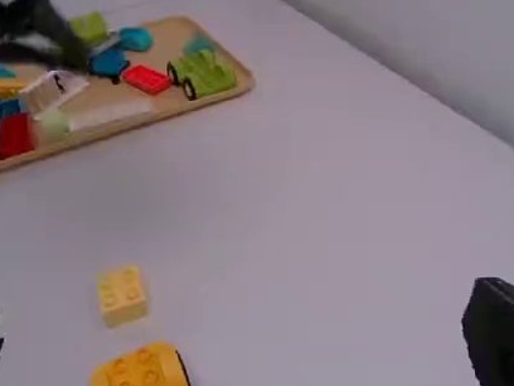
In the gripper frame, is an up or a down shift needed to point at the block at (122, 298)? down
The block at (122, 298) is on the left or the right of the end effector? left
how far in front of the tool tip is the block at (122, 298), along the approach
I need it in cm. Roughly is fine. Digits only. 20
